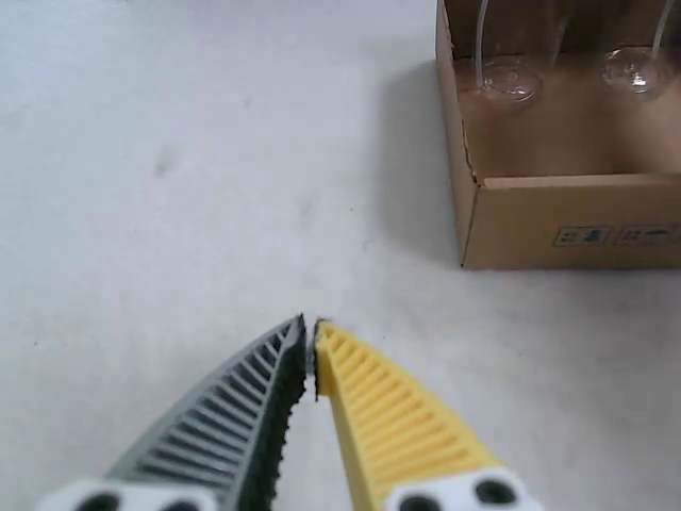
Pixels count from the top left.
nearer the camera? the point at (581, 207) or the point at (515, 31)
the point at (581, 207)
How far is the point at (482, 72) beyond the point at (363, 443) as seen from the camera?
172 mm
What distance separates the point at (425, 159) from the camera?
243 mm
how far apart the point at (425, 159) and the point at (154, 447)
194 mm
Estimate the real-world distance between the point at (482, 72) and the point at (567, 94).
46 mm
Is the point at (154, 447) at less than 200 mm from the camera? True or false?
true
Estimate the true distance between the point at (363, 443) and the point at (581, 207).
121 mm
